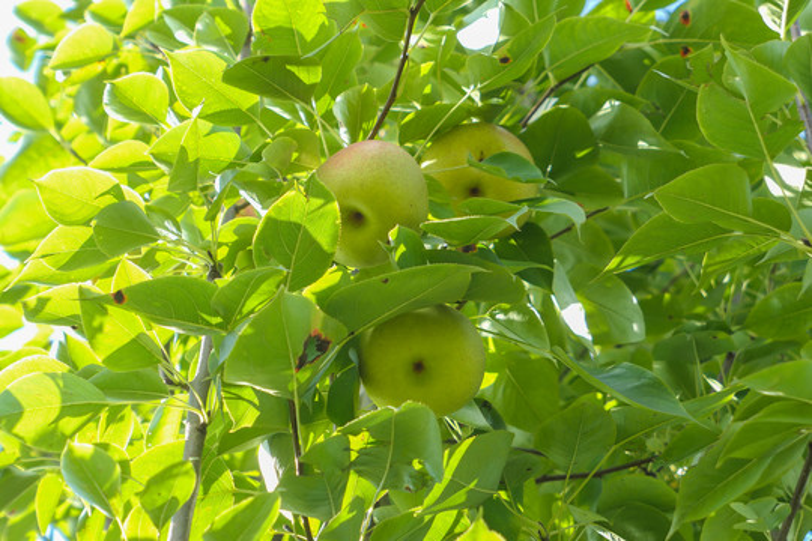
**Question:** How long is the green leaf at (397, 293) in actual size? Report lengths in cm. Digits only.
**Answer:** 8.0

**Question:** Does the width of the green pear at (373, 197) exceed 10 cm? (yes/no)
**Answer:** No.

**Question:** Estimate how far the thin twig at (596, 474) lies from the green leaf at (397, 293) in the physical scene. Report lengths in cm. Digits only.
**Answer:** 29.0

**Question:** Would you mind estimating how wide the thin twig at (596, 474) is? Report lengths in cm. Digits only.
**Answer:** 0.4

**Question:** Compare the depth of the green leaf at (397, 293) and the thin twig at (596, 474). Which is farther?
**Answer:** thin twig

